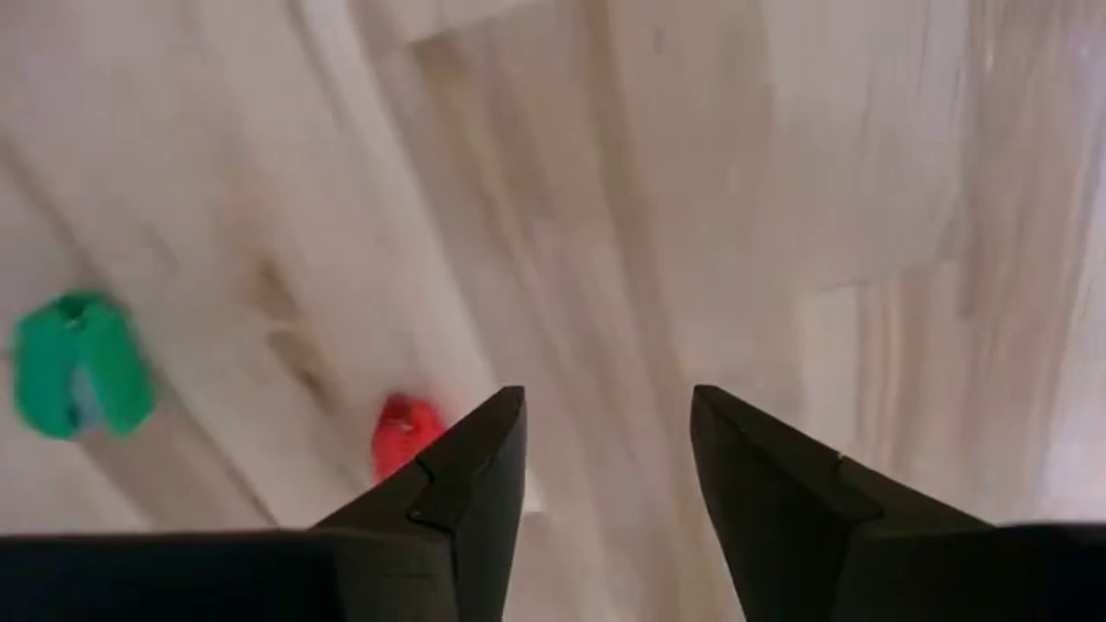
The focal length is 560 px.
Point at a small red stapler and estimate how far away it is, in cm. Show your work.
Position in the image: (401, 434)
Edges: (369, 452), (431, 402)
Apparent size = √((431 − 369)² + (452 − 402)²) = 80 px
Real size ≈ 2.3 cm
Distance from the camera = focal length × real size / apparent size = 560 × 2.3 / 80 = 16.1 cm
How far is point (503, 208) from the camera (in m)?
0.142
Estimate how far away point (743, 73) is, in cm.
12.9
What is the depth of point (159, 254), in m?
0.146
